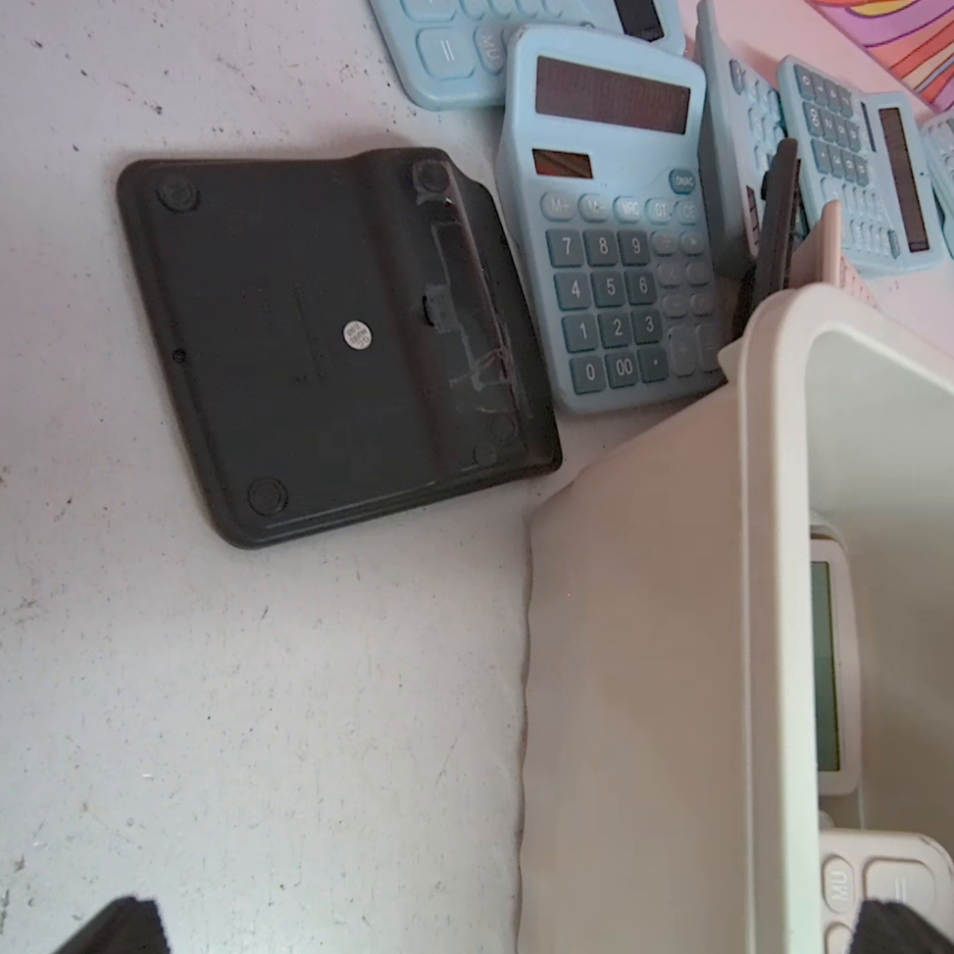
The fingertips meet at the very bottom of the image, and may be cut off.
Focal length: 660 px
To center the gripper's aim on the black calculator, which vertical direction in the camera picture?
Up.
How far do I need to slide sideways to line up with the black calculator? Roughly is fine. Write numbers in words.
Left by eight centimetres.
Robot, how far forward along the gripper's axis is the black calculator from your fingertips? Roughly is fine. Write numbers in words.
Seventeen centimetres.
